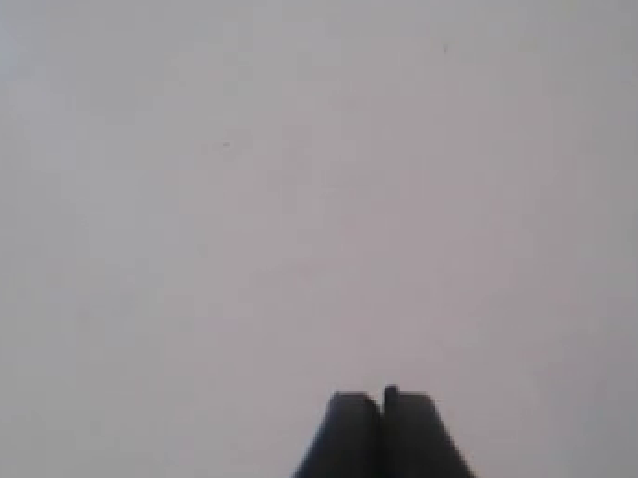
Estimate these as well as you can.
(1) Compute the depth of pixel (x=0, y=69) in camera coordinates. [inches] A rough figure will do.
Solution: 15
(2) Work out how far pixel (x=445, y=4) is from the camera's viewpoint. [inches] A rough figure will do.
Solution: 13
(3) Between pixel (x=347, y=477) and pixel (x=216, y=37), which is further from where the shot was taken?
Solution: pixel (x=216, y=37)
(4) Is pixel (x=28, y=355) more in the foreground than pixel (x=450, y=416)? Reply YES or NO.
Solution: NO
(5) What is the depth value of pixel (x=106, y=456), in inches? A rough figure will do.
Solution: 10
(6) distance from pixel (x=347, y=477) to pixel (x=216, y=37), in inches? A rough figure will do.
Solution: 11
(7) Estimate, in the real 3D scene, the distance from pixel (x=450, y=416) to pixel (x=445, y=4). [inches] A rough figure will do.
Solution: 7
